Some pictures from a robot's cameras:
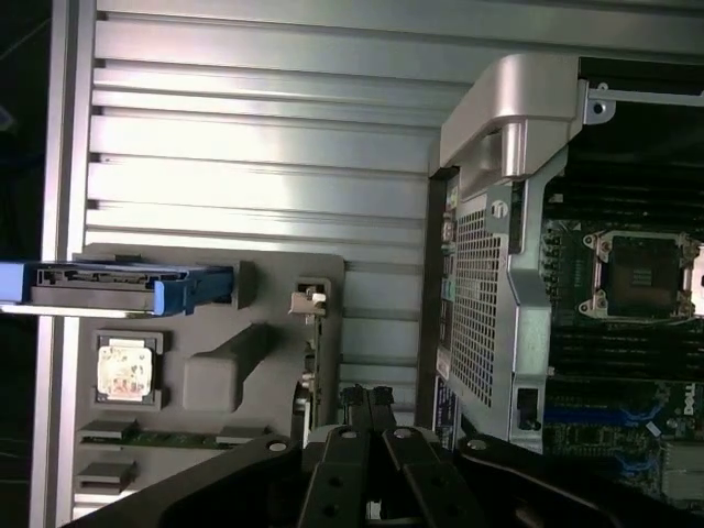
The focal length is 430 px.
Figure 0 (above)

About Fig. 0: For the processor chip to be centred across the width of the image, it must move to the right.
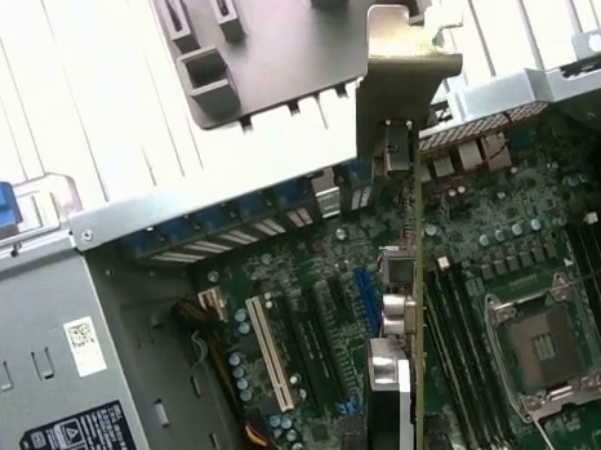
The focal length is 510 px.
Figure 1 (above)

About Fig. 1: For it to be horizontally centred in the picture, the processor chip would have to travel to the left.
